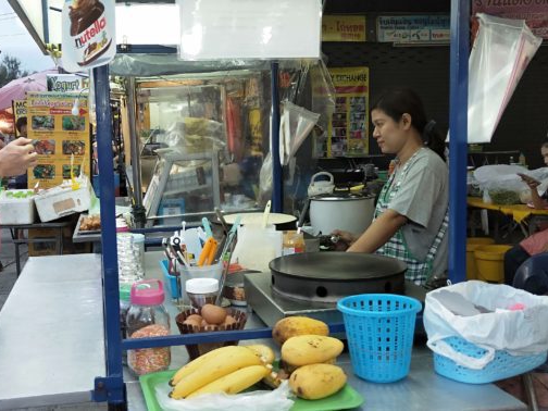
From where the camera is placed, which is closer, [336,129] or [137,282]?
[137,282]

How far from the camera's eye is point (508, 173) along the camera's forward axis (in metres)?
7.28

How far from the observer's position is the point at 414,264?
8.64 feet

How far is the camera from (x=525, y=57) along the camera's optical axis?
203 centimetres

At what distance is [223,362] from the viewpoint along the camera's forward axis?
4.84 feet

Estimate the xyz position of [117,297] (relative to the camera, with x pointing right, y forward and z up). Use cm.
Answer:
(-45, 170, -26)

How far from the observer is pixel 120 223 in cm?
331

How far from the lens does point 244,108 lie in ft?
17.1

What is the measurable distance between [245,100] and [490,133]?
134 inches

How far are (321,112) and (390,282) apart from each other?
8.17 feet

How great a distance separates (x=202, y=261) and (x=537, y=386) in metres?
1.15

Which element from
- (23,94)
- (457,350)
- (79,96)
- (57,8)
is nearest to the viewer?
(457,350)

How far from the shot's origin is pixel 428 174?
8.39 feet

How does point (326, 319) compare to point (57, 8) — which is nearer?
point (326, 319)

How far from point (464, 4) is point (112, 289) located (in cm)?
135

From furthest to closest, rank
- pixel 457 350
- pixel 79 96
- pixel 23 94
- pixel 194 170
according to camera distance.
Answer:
1. pixel 23 94
2. pixel 79 96
3. pixel 194 170
4. pixel 457 350

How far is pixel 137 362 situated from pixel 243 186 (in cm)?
347

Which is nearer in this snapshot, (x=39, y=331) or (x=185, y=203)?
(x=39, y=331)

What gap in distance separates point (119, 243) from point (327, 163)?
748cm

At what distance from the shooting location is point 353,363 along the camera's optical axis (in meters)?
1.67

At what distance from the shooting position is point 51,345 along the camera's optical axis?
193cm

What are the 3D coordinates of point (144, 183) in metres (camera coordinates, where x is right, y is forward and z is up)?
(-1.17, 5.35, 0.20)

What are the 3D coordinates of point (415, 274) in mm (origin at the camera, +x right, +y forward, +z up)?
(597, 2621, -293)
